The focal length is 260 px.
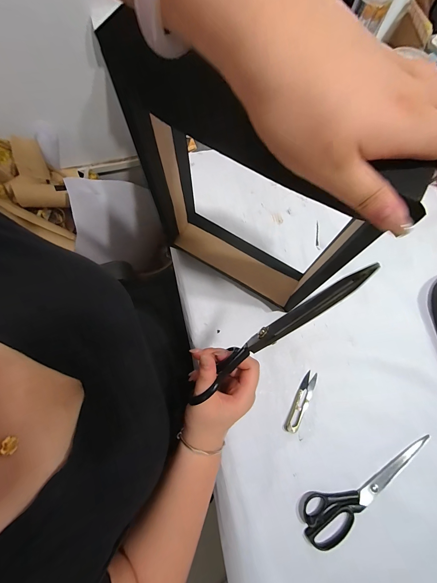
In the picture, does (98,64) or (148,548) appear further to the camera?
(98,64)

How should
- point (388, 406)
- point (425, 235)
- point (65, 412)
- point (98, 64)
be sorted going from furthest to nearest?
point (98, 64)
point (425, 235)
point (388, 406)
point (65, 412)

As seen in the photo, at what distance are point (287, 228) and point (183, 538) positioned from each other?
19.59 inches

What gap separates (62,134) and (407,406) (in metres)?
1.072

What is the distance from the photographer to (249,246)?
0.480 meters

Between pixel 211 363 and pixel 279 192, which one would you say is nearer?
pixel 211 363

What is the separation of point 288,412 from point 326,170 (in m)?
0.366

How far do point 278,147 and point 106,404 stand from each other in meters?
0.293

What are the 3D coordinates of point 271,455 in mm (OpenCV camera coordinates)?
(87, 262, 383)

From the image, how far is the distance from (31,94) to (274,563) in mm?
1069

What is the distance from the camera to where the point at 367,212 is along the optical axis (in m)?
0.170

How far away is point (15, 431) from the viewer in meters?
0.175

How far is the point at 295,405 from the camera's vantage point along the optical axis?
1.320 ft

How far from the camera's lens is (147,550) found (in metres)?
0.281

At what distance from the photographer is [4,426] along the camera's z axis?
0.559 ft

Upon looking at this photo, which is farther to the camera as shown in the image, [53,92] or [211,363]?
[53,92]

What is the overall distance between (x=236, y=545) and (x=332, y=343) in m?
0.348

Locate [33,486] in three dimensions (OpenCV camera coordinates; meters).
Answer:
(-0.126, 0.136, 0.172)

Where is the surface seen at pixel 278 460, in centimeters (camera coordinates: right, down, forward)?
(9.7, 27.0, 38.0)

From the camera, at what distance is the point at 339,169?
152 mm

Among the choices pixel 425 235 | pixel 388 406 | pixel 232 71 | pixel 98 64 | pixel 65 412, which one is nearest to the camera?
pixel 232 71

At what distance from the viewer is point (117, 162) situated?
952mm

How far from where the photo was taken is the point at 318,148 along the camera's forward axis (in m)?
0.148
